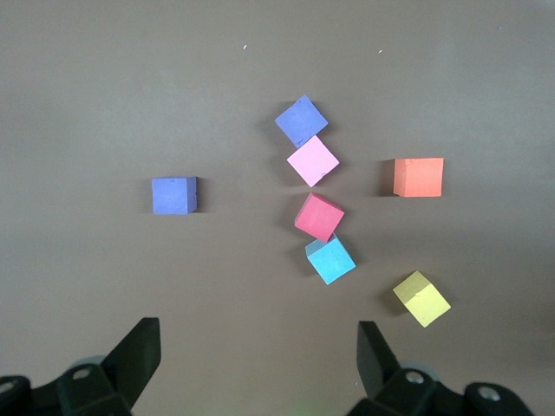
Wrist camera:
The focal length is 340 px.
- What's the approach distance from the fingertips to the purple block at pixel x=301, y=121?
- 15.0 inches
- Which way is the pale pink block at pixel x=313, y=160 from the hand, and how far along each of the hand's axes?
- right: 2.5 inches, up: 4.3 inches, forward: 15.1 inches
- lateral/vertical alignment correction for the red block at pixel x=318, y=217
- right: 2.9 inches, up: 0.7 inches
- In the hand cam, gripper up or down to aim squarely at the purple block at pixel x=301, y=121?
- up
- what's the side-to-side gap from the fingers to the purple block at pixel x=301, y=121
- right: 1.7 inches
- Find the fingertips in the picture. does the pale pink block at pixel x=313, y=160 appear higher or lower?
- higher
